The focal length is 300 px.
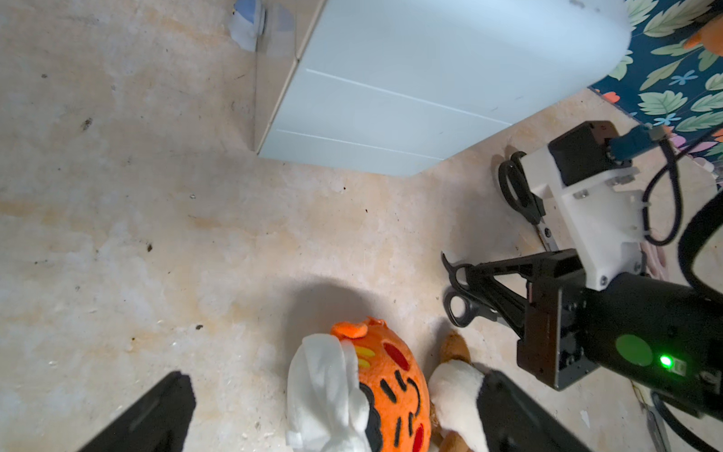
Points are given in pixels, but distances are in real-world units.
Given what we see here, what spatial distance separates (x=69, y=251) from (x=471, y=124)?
23.6 centimetres

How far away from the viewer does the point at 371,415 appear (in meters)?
0.170

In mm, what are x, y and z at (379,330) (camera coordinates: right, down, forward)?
(11, 65, 207)

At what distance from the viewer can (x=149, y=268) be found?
0.577ft

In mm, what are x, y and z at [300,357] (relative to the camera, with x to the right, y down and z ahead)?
(-36, 71, 177)

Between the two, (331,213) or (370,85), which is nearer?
(370,85)

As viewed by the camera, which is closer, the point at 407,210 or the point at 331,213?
the point at 331,213

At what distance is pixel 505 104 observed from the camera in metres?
0.156

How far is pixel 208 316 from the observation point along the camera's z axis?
187mm

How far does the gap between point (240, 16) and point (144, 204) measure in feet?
0.423

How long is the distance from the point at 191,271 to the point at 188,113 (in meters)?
0.101

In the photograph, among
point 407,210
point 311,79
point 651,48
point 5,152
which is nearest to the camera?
point 311,79

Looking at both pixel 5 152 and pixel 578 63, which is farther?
pixel 5 152

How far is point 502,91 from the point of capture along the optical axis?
0.145 meters

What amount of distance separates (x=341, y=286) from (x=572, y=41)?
18.5 cm

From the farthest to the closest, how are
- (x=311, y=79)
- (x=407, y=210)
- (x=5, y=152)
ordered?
(x=407, y=210) → (x=5, y=152) → (x=311, y=79)

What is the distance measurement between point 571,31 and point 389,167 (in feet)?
0.445

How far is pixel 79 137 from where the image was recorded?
0.551ft

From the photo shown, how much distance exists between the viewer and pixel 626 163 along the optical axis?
192 mm

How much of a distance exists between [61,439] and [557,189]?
309mm

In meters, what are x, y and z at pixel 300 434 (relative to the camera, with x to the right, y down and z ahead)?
(-0.033, 0.104, 0.164)

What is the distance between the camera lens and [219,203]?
0.656 feet

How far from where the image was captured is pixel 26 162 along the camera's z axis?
155 millimetres
